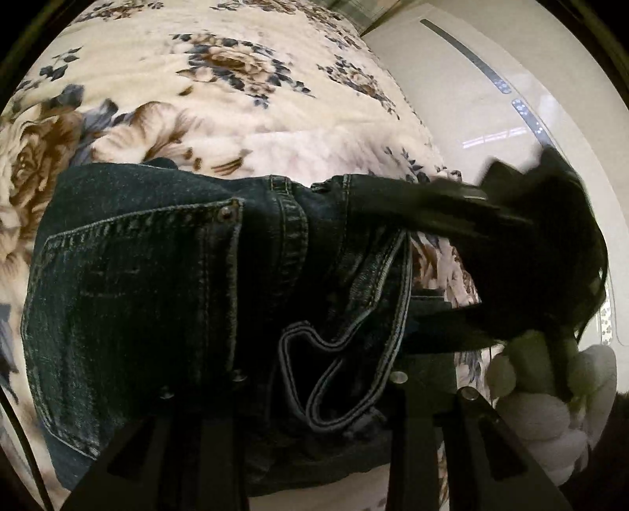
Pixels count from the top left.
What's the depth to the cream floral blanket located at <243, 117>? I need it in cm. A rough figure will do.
roughly 20cm
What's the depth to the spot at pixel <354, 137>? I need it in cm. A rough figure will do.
roughly 30cm
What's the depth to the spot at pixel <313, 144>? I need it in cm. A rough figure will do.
roughly 24cm
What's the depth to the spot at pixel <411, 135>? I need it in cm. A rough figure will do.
roughly 47cm
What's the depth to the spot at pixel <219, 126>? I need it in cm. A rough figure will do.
roughly 18cm
